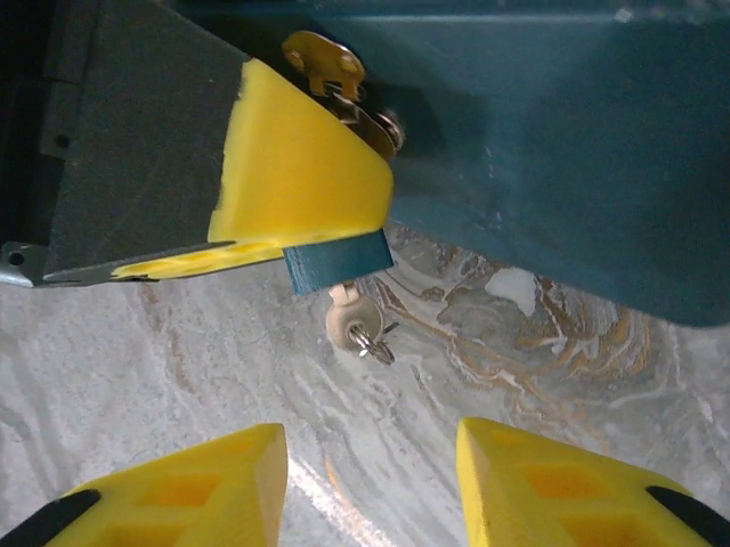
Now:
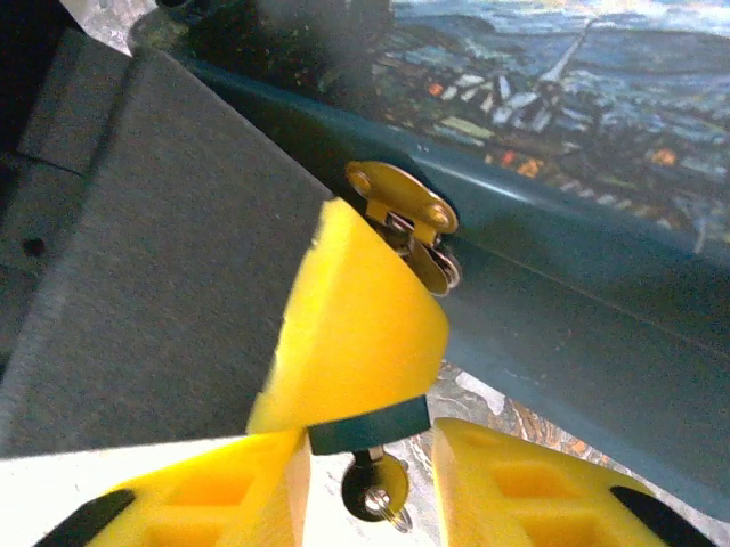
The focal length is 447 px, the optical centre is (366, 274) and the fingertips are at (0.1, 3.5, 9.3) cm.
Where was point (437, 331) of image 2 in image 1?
[377, 175]
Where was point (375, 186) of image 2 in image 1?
[306, 59]
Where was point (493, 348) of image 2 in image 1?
[452, 199]
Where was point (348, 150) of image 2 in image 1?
[277, 33]
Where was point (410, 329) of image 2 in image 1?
[344, 169]
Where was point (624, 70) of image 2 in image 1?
out of view
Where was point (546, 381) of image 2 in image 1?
[503, 219]
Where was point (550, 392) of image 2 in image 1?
[515, 235]
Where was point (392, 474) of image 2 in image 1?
[368, 309]
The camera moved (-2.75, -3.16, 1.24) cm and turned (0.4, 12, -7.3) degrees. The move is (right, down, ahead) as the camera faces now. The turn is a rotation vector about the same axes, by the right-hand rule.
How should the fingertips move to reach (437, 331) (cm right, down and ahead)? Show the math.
In image 1: (377, 175)
Lens distortion: small
Corrected for the turn = (377, 175) rotated by (-0.4, -12, 7.3) degrees = (295, 173)
Disparity in y = 173 - 331 = -158 px
Pixels from centre = 173 - 274 = -101 px
Depth = (focal length * move down - pixels from centre * move ahead) / disparity = (447 * (-3.16) - (-101) * 1.24) / (-158) = (-1412.52 - (-125.24)) / (-158) = -1287.28 / (-158) = 8.1 cm
Right of the camera = (x - centre x) * depth / focal length = (437 - 366) * 8.1 / 447 = 1.3 cm
Down from the camera = (y - centre y) * depth / focal length = (331 - 274) * 8.1 / 447 = 1.0 cm
From the fingertips = (right, down, depth) - fingertips = (1.3, 1.0, 8.1) - (0.1, 3.5, 9.3) = (1.2, -2.5, -1.2) cm
Between the fingers? no
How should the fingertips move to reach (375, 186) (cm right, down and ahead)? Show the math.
In image 1: (306, 59)
Lens distortion: small
Corrected for the turn = (306, 59) rotated by (-0.4, -12, 7.3) degrees = (237, 41)
Disparity in y = 41 - 186 = -145 px
Pixels from centre = 41 - 274 = -233 px
Depth = (focal length * move down - pixels from centre * move ahead) / disparity = (447 * (-3.16) - (-233) * 1.24) / (-145) = (-1412.52 - (-288.92)) / (-145) = -1123.6 / (-145) = 7.7 cm
Right of the camera = (x - centre x) * depth / focal length = (375 - 366) * 7.7 / 447 = 0.2 cm
Down from the camera = (y - centre y) * depth / focal length = (186 - 274) * 7.7 / 447 = -1.5 cm
From the fingertips = (right, down, depth) - fingertips = (0.2, -1.5, 7.7) - (0.1, 3.5, 9.3) = (0.1, -5.0, -1.6) cm
Between the fingers? no
